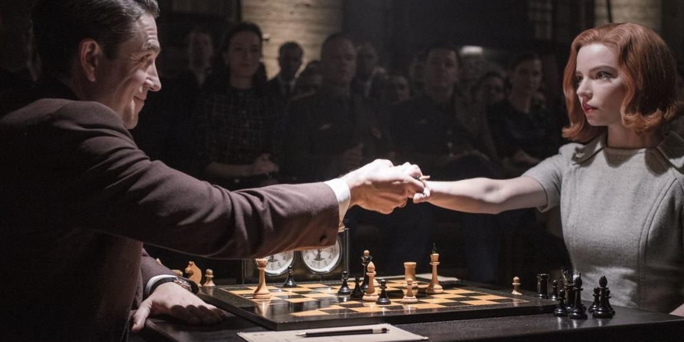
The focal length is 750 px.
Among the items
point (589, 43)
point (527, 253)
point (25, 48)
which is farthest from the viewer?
point (527, 253)

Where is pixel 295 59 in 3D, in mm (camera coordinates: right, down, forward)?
(-320, -775, 5222)

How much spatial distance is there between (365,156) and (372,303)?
3.13 m

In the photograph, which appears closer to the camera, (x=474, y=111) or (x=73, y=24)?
(x=73, y=24)

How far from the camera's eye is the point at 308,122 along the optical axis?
5092 mm

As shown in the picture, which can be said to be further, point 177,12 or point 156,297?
point 177,12

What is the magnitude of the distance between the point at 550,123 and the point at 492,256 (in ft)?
4.03

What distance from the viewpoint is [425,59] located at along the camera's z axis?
220 inches

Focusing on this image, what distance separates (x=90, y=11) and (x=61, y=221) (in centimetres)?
49

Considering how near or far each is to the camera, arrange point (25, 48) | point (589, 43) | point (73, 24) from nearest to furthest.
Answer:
point (73, 24) < point (589, 43) < point (25, 48)

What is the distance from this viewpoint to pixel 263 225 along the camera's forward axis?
173cm

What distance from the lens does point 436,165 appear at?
540 cm

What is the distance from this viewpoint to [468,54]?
590 centimetres

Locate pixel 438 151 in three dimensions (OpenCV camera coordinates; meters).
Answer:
(0.70, -0.14, 5.45)

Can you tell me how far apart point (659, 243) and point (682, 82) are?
3911 millimetres

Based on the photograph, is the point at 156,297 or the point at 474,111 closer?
the point at 156,297

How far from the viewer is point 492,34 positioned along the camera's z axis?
20.0 feet

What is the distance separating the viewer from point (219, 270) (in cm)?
461

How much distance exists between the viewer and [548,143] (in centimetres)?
575

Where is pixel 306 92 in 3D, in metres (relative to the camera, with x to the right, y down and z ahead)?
(-0.24, -0.54, 5.17)

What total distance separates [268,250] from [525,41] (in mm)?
4925

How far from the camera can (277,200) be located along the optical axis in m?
1.77

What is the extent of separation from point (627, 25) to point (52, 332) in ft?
6.45
